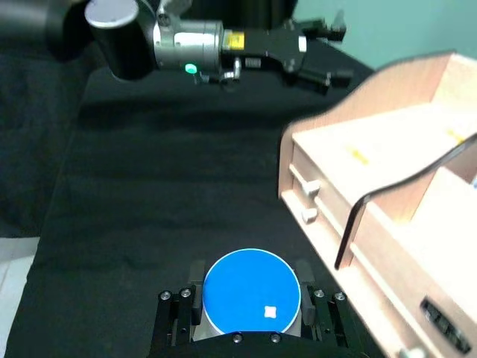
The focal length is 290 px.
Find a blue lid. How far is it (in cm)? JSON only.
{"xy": [252, 294], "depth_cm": 14.2}
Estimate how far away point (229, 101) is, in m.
0.53
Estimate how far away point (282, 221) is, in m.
0.31
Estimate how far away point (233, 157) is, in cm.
40.4
